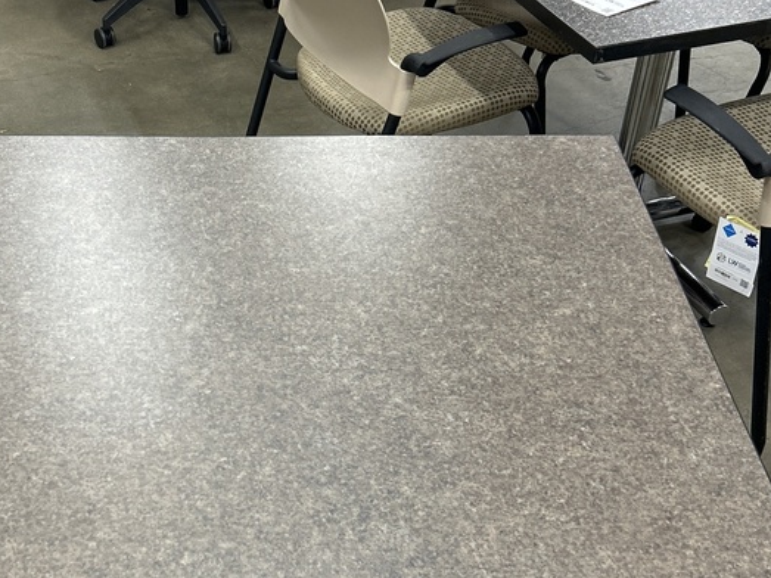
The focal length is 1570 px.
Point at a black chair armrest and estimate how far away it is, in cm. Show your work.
Pixel: (460, 47)
Opposite edges: (401, 67), (524, 24)
Apparent span = sqrt((524 - 401)^2 + (67 - 24)^2) = 130 px
Physical span ≈ 23.8 cm
Depth = focal length * physical span / apparent span = 1570 * 23.8 / 130 = 287.4 cm
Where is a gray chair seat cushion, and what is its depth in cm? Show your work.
Pixel: (429, 93)
Opposite edges: (302, 86), (532, 74)
Apparent span = sqrt((532 - 302)^2 + (86 - 74)^2) = 230 px
Physical span ≈ 45.9 cm
Depth = focal length * physical span / apparent span = 1570 * 45.9 / 230 = 313.3 cm
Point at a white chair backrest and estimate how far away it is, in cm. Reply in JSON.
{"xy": [333, 5], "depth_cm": 291.5}
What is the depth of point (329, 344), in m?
1.97
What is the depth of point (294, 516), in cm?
178.0
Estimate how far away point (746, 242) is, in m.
2.66
